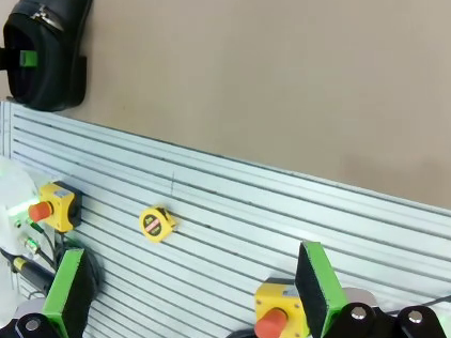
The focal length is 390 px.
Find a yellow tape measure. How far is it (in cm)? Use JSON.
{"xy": [158, 224], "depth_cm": 64.9}
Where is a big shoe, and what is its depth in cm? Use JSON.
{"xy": [46, 22], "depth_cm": 44.8}
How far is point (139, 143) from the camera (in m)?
0.668
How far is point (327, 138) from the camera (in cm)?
36.4
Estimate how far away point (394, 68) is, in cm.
31.9
